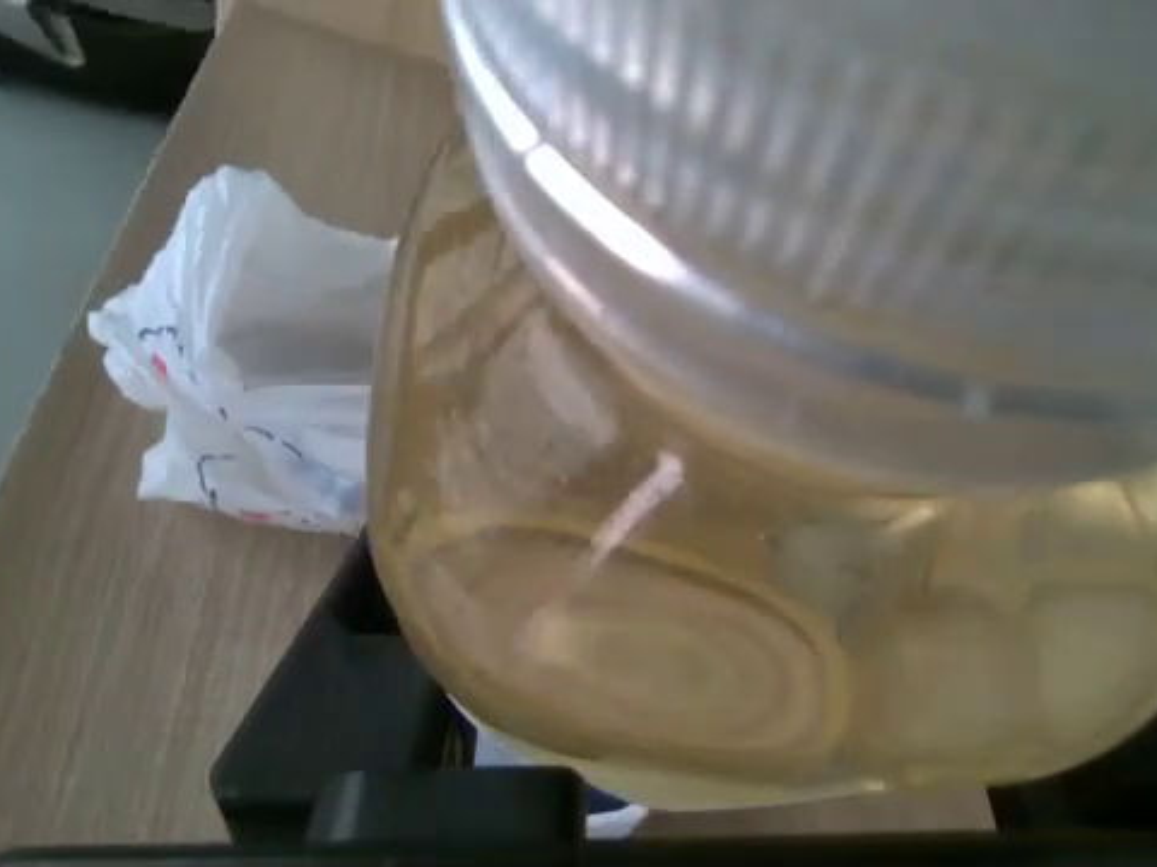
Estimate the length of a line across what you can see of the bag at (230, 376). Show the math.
Real size ~ 14.5 cm
Edges: (216, 509), (253, 171)
Size in pixels = sqrt((253 - 216)**2 + (509 - 171)**2) = 340 px
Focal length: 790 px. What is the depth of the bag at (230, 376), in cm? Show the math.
Depth = focal length * real size / size in pixels = 790 * 14.5 / 340 = 33.7 cm
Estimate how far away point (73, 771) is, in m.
0.25
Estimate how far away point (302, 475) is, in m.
0.31
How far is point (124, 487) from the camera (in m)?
0.32
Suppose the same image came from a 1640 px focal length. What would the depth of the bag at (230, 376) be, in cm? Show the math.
Depth = focal length * real size / size in pixels = 1640 * 14.5 / 340 = 69.9 cm
